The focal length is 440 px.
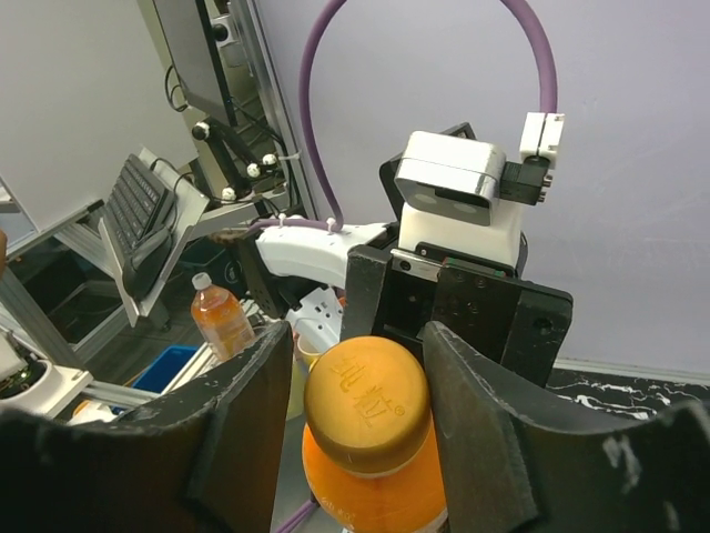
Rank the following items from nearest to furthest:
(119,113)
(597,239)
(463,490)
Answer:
(463,490), (597,239), (119,113)

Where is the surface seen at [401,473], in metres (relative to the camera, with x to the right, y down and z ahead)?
(0.014, 0.066, 0.141)

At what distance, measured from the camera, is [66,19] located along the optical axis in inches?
72.73

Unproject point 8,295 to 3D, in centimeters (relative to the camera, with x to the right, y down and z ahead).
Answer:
(-139.8, 9.8, 171.0)

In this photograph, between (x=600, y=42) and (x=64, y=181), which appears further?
(x=64, y=181)

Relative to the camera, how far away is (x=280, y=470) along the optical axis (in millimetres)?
666

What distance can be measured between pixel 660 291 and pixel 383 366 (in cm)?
68.0

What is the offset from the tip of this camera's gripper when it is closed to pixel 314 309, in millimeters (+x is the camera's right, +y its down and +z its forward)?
(-54, 28, 389)

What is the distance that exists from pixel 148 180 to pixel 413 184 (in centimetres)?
62.4

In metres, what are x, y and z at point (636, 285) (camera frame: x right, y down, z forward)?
(0.422, 0.022, 0.657)

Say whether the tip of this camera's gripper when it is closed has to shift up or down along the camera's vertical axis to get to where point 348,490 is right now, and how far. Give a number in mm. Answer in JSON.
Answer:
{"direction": "down", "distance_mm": 55}

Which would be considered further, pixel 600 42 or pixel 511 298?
pixel 600 42

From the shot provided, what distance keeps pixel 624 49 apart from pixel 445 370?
0.566 m

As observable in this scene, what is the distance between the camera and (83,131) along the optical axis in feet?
6.438

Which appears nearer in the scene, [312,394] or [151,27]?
[312,394]

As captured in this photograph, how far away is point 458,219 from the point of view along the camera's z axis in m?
0.208

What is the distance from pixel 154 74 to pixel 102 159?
55.3 centimetres

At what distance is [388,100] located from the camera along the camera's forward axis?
0.633 metres

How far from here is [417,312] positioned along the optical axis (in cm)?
23.3

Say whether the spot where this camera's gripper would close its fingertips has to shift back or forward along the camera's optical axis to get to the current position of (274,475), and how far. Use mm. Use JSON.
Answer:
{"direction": "back", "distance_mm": 34}

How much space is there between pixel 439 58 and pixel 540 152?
1.523 feet

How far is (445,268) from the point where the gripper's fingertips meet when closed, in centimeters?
7.5

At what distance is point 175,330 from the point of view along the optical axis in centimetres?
237.3

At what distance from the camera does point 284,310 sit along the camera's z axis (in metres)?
0.545

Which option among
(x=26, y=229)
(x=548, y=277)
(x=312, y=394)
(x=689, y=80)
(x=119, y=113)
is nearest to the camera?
(x=312, y=394)

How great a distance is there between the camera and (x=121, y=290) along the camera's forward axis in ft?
2.036

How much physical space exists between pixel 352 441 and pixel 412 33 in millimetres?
581
